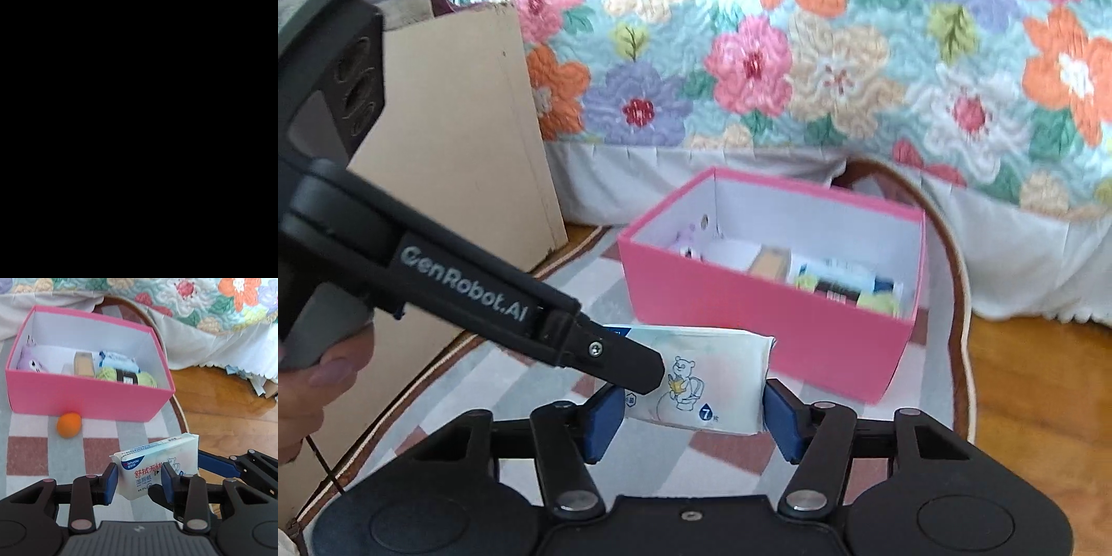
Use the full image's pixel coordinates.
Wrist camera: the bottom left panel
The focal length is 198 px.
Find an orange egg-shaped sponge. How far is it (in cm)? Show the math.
Position in the image: (69, 424)
Endpoints: (69, 412), (69, 438)
Apparent span = 438 - 412 = 26 px
True span ≈ 4.4 cm
Distance from the camera = focal length · true span / apparent span = 198 · 4.4 / 26 = 33.5 cm
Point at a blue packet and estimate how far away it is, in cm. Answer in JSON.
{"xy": [117, 360], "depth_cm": 39.6}
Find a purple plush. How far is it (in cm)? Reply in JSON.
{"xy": [31, 363], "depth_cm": 31.7}
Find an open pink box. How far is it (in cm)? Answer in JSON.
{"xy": [89, 396], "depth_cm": 31.6}
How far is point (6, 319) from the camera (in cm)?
33.7
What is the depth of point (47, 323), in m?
0.372
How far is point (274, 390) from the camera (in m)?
0.808
